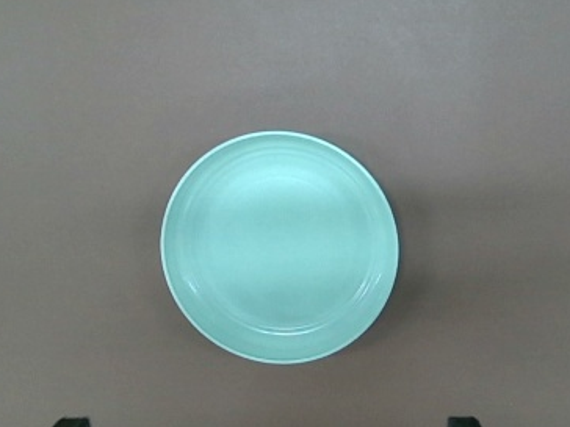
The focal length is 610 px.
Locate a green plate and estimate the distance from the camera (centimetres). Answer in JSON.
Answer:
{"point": [277, 246], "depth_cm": 52.3}
